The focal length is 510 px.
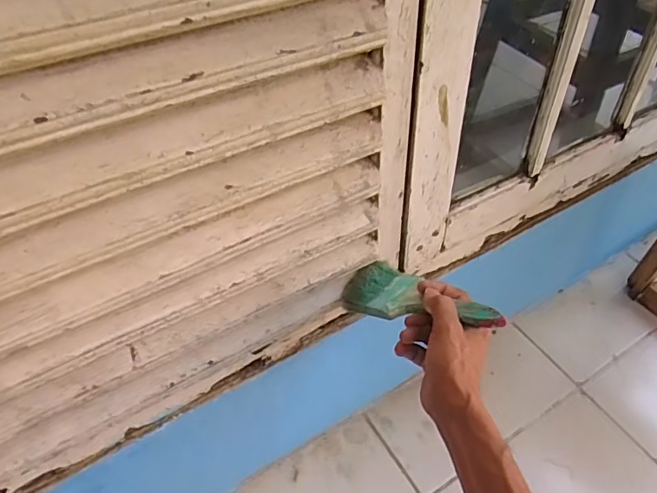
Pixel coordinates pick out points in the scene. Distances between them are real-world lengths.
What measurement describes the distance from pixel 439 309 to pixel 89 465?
0.389 m

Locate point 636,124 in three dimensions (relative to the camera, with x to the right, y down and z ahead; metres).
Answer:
(0.461, -0.183, 0.731)

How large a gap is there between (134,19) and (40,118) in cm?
7.8

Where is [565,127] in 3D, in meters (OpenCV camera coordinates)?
(0.447, -0.225, 0.930)

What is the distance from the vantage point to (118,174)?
35.1 cm

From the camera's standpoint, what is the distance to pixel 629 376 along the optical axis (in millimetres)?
817

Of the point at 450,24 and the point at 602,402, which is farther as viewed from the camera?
the point at 602,402

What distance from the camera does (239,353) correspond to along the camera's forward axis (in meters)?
0.553

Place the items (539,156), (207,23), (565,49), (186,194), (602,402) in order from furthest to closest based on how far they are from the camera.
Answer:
1. (602,402)
2. (539,156)
3. (565,49)
4. (186,194)
5. (207,23)

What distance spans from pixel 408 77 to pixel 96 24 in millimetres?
248

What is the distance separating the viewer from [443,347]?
45.5 centimetres

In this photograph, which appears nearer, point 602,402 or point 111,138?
point 111,138

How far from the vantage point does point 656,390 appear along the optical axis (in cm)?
81.1

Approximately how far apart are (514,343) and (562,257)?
0.196m

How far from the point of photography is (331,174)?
0.475 meters

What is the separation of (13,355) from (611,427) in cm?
78.6

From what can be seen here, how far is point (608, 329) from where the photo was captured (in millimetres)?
888

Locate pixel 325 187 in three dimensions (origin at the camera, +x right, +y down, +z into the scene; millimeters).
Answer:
(-2, -54, 472)

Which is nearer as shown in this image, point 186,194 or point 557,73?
point 186,194

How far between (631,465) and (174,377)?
66.9 centimetres

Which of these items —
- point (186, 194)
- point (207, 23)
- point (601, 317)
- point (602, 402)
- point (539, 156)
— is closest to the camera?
point (207, 23)

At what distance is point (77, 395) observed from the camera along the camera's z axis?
1.544 ft

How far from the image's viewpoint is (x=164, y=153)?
36.0 cm
